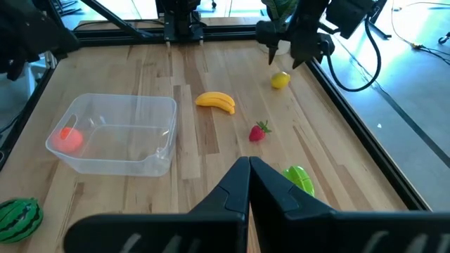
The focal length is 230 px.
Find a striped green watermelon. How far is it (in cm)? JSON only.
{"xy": [21, 211], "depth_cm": 31.6}
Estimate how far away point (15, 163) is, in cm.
41.8
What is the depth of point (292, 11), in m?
0.655
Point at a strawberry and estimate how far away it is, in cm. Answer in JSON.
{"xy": [258, 132], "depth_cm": 48.4}
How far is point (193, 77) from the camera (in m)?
0.624
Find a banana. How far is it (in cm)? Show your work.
Position in the image: (214, 102)
Endpoints: (197, 98), (233, 108)
Size in pixels = √((233 - 197)² + (108 - 98)²) = 37 px
Real size ≈ 8.8 cm
Distance from the camera = focal length × real size / size in pixels = 230 × 8.8 / 37 = 54.7 cm
